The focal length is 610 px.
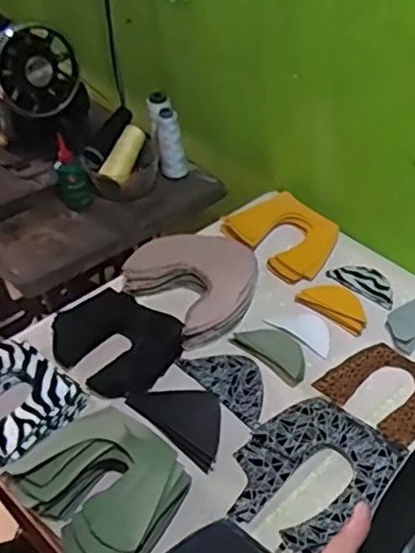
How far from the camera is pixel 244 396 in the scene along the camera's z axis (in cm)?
75.3

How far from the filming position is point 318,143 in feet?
3.10

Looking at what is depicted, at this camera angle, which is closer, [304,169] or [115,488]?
[115,488]

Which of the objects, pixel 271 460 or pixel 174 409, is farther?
pixel 174 409

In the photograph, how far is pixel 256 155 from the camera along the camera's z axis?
3.557ft

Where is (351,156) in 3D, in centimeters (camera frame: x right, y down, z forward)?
(20.9, -16.8, 89.6)

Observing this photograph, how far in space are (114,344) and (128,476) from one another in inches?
9.58

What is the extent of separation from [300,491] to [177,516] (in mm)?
137

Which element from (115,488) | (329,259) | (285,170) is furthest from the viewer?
(285,170)

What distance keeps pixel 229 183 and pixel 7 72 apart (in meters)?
0.37

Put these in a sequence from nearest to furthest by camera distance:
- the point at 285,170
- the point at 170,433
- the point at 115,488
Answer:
1. the point at 115,488
2. the point at 170,433
3. the point at 285,170

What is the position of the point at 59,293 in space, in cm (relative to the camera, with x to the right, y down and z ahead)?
(-22.4, 3.5, 102.6)

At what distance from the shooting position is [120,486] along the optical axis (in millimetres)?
645

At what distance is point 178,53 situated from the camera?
3.631 feet

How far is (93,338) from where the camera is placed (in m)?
0.86

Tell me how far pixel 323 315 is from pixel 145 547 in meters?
0.40

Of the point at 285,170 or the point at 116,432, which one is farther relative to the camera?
the point at 285,170

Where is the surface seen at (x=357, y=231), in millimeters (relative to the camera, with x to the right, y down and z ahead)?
(235, -68, 962)

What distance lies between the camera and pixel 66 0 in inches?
53.65

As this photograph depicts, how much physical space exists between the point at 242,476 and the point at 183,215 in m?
0.54

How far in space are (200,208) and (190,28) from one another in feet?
0.90

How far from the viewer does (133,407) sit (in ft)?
2.54

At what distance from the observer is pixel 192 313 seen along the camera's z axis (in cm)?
84.8
